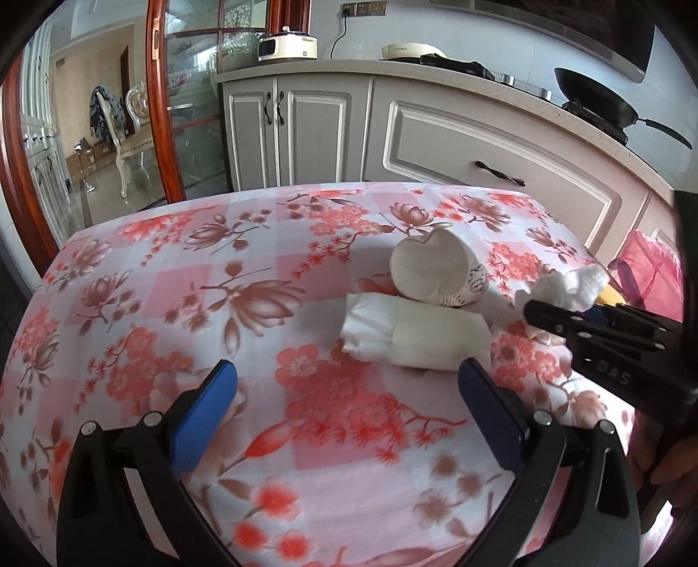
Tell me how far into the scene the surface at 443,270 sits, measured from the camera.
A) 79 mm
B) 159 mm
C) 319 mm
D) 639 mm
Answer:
B
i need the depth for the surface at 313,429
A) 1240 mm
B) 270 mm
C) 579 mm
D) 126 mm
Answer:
D
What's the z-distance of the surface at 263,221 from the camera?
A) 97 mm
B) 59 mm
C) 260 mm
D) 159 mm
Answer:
C
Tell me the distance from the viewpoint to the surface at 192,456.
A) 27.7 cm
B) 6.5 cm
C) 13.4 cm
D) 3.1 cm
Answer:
B
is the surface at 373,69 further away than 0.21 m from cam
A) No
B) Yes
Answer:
B
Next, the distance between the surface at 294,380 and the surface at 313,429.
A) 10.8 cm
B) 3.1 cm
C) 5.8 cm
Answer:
B
